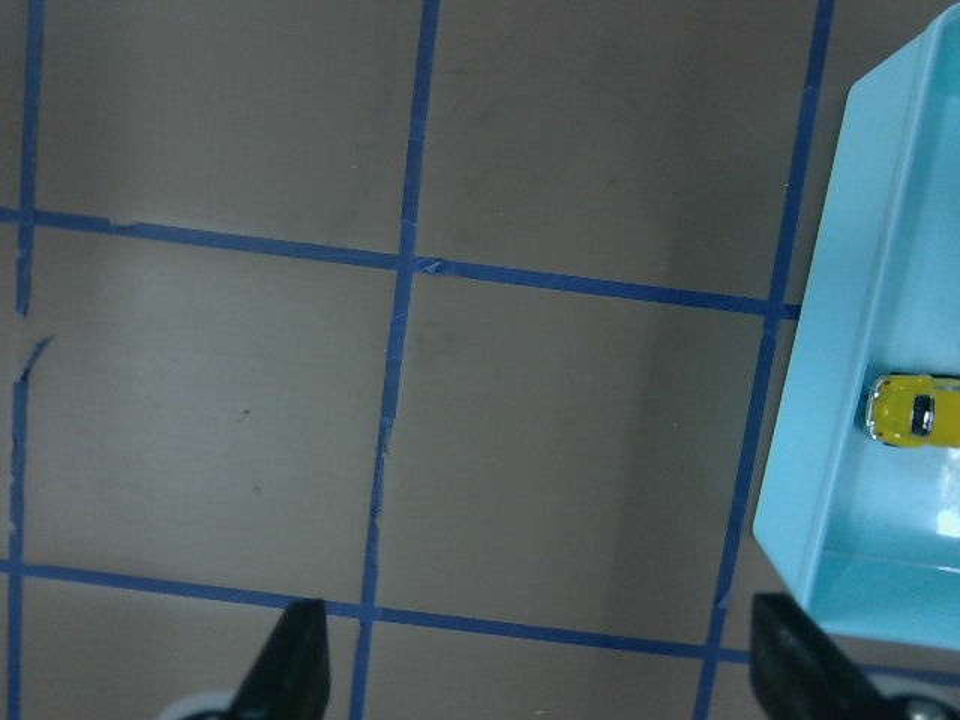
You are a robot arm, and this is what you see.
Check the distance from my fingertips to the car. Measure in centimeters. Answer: 36.1 cm
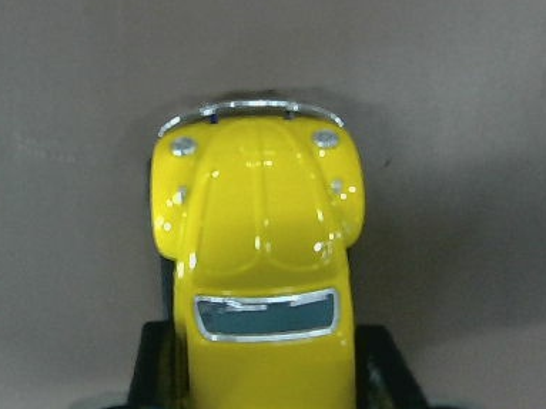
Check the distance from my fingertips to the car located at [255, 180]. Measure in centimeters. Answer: 4.7 cm
